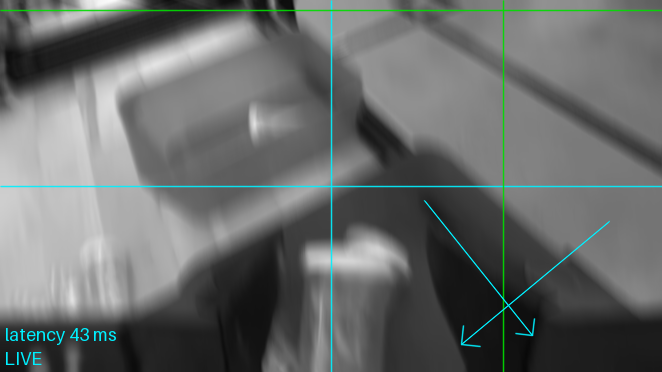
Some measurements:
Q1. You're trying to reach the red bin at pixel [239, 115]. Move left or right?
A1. Left

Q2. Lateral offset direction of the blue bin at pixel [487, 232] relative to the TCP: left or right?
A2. Right

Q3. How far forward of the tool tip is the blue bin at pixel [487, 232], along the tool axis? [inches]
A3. Approx. 3.7 inches

